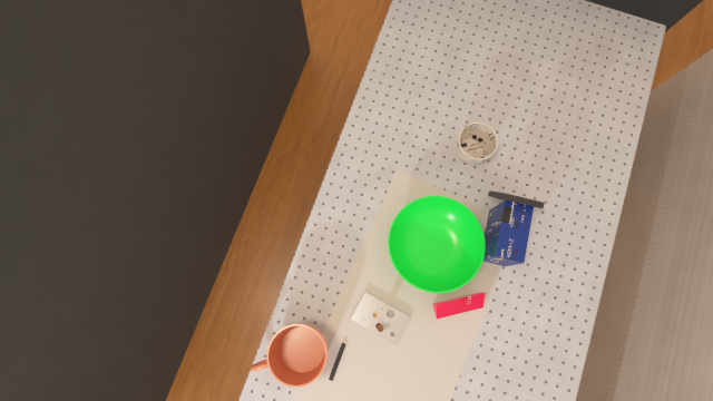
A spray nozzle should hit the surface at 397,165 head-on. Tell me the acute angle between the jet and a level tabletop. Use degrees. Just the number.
90

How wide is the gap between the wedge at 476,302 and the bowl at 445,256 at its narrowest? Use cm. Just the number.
1.7

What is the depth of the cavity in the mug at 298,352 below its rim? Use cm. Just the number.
8.5

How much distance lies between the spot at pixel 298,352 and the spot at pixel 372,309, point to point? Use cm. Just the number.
15.7

